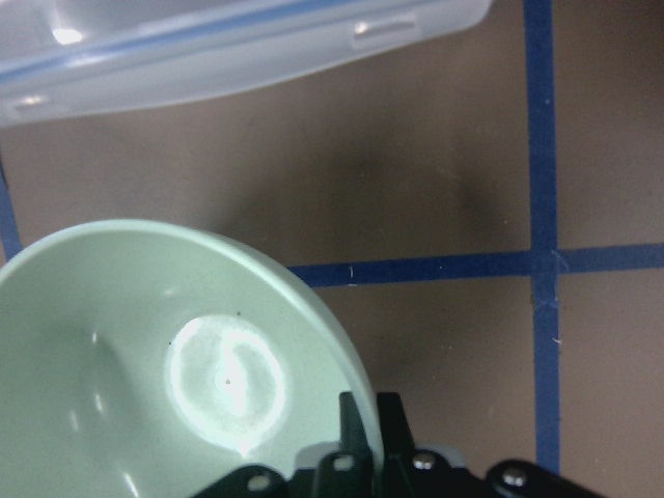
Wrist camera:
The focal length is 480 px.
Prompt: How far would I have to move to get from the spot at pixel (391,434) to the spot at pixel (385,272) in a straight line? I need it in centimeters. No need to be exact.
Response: around 8 centimeters

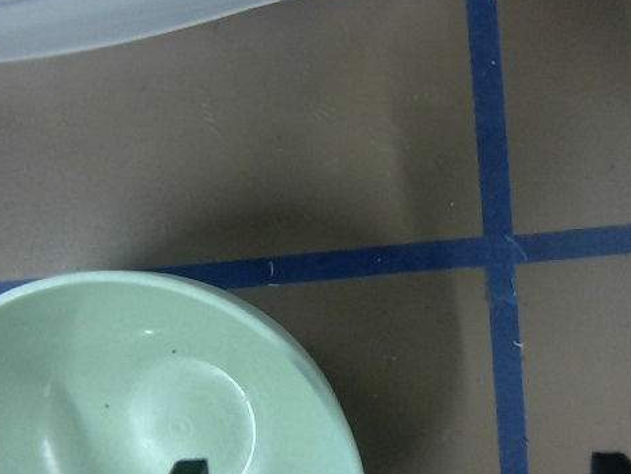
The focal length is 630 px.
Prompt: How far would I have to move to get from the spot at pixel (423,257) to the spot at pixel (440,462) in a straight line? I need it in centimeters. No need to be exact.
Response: around 7 centimeters

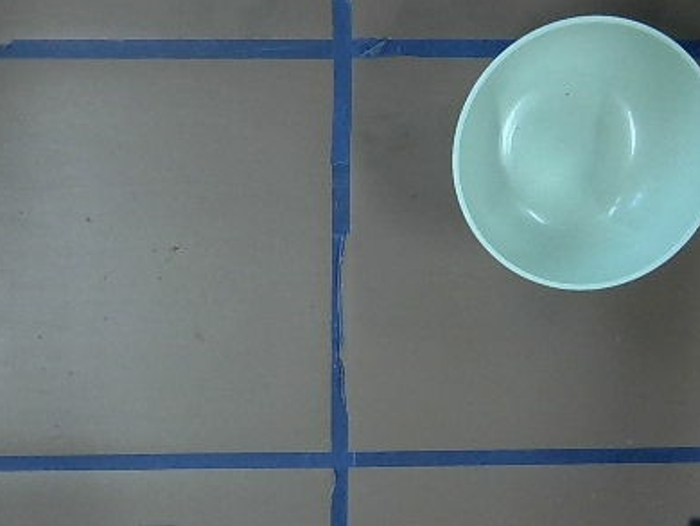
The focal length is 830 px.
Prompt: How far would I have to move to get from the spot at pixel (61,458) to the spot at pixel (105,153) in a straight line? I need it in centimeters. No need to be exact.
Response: around 19 centimeters

